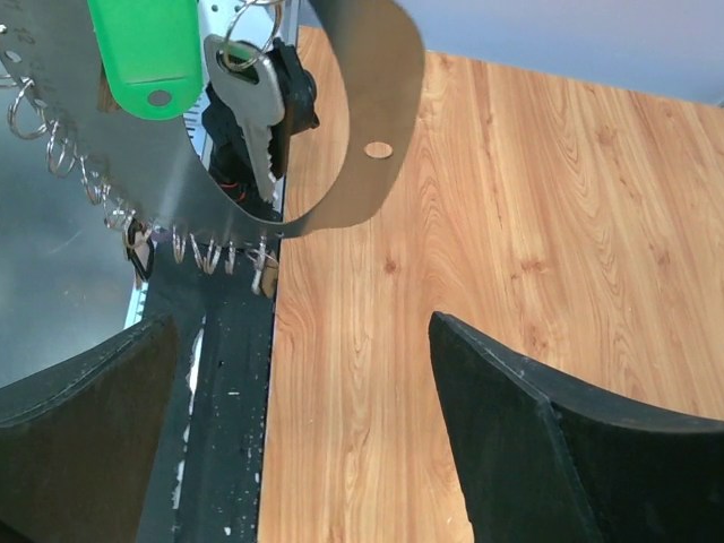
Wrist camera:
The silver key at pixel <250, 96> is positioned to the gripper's left.
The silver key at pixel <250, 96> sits 38.4 cm from the camera.
